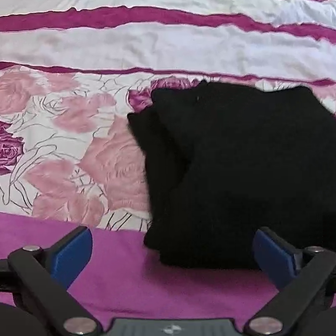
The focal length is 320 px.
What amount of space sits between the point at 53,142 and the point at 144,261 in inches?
6.39

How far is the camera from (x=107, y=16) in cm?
66.2

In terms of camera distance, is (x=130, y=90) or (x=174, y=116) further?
(x=130, y=90)

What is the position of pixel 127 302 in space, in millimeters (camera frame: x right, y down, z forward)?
(-28, 94, 204)

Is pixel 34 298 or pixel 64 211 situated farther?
pixel 64 211

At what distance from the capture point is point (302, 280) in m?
0.08

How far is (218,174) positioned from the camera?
0.22 meters

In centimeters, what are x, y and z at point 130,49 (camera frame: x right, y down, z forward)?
(-6.3, -19.7, 50.0)

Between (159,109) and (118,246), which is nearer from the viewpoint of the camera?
(118,246)

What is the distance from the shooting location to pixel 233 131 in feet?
0.86

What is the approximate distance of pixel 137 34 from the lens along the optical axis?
1.770 feet

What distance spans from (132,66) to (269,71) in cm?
22.4

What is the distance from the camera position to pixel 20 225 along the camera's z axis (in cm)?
23.4

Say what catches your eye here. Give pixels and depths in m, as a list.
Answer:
- black cardigan (254, 168): 0.233 m
- floral bedspread (14, 130): 0.318 m

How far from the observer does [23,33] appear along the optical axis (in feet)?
1.82

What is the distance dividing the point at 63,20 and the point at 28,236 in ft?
1.94

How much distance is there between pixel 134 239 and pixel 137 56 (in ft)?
1.12

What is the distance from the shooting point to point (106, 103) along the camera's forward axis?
15.05 inches
